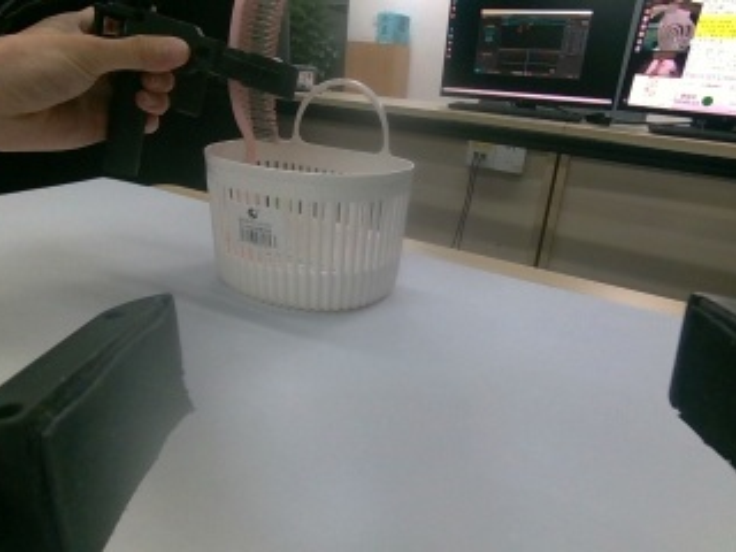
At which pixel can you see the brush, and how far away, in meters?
(261,118), 0.402 meters

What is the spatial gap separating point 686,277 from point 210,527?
1.500m

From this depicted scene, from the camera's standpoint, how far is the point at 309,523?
0.636ft

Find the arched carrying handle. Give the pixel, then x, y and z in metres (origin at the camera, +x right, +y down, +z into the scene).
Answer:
[346, 106], at (-0.069, -0.548, 1.621)

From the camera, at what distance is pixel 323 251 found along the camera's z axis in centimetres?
33.8

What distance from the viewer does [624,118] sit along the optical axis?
157.8 centimetres

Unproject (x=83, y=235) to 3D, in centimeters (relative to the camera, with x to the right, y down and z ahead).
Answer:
(-26.5, -3.8, 47.2)

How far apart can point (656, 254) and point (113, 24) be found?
144.0cm

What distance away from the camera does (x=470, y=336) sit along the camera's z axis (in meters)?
0.337

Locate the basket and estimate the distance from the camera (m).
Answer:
(309, 235), 0.332 m

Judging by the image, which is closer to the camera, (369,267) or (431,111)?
(369,267)

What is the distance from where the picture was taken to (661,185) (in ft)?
4.333

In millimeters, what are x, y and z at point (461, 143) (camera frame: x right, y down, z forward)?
(284, -402, 1510)

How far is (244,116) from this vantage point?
1.271 ft

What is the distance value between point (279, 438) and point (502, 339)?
0.558 feet

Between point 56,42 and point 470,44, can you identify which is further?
point 470,44

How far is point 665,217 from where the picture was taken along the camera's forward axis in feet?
4.385

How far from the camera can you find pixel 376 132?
1.629 m

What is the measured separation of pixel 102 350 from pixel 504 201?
5.039ft

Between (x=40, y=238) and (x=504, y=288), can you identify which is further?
(x=40, y=238)
